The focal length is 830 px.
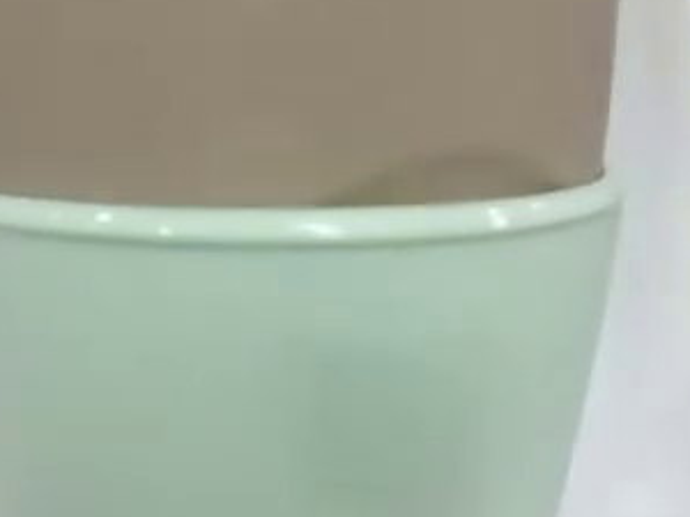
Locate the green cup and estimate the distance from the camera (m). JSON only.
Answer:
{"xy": [263, 488], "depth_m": 0.066}

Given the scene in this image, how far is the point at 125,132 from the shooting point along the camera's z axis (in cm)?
5.9

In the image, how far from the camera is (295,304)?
6.0 cm

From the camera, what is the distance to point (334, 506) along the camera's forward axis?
2.65 inches

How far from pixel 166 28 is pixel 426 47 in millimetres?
19

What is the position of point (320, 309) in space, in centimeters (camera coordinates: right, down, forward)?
(-0.2, 0.4, 6.1)

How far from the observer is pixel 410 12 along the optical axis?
0.058m

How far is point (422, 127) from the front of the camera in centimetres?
6.1

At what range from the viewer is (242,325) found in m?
0.060

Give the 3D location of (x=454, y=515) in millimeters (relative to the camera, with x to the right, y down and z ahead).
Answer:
(10, 23, 72)

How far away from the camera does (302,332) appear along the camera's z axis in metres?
0.061

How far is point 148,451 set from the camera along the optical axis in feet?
0.213
